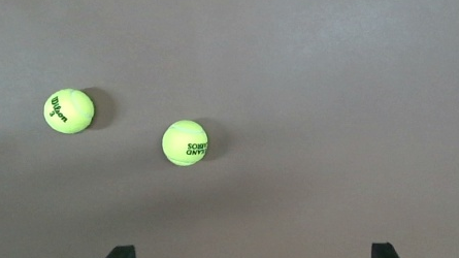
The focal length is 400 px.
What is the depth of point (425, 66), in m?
0.63
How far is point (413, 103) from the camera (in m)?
0.64
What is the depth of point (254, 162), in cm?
64.7
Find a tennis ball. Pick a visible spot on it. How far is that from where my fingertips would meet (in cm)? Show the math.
Where the fingertips would meet: at (254, 251), depth ~ 16.4 cm
Tennis ball: at (186, 137), depth ~ 59.0 cm
Ahead = object depth - fingertip depth = 59.0 - 16.4 = 42.6 cm
Right of the fingertips ~ -12.9 cm
Down from the fingertips ~ -1.3 cm
Straight-line distance = sqrt(ahead**2 + right**2 + down**2) = sqrt(42.6**2 + (-12.9)**2 + (-1.3)**2) = 44.5 cm
